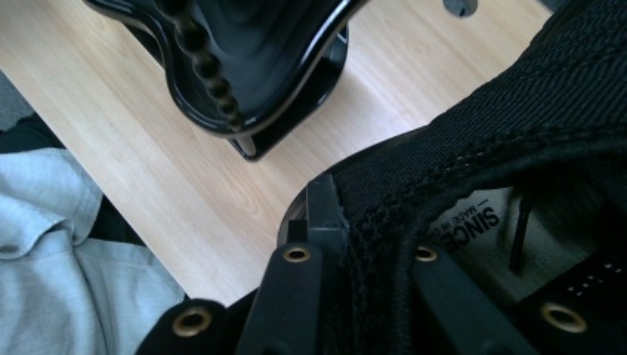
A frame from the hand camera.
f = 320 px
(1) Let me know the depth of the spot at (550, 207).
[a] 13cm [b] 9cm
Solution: a
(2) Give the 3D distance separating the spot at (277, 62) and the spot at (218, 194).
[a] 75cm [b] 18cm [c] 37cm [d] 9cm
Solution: b
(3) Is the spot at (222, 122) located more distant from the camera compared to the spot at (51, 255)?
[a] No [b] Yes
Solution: a
